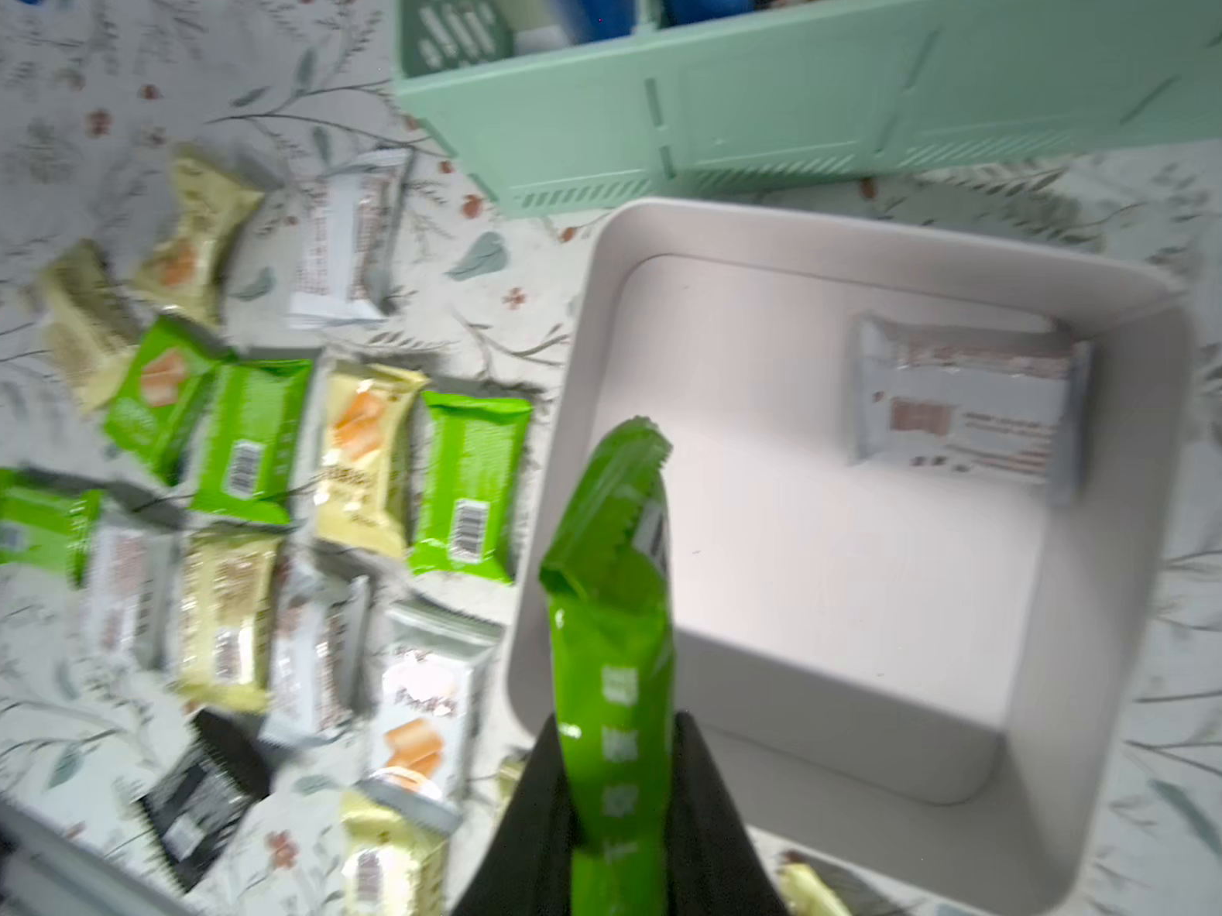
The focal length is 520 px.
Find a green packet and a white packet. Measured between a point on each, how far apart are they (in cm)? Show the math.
Green packet: at (481, 427), depth ≈ 24.1 cm
White packet: at (341, 291), depth ≈ 25.7 cm
Offset in the image plane ≈ 9.7 cm
Depth offset = 25.7 − 24.1 = 1.6 cm
Distance = √(offset in the image plane² + depth offset²) = √(9.7² + 1.6²) = 9.8 cm
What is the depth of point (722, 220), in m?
0.186
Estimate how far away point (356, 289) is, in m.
0.256
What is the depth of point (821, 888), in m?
0.210
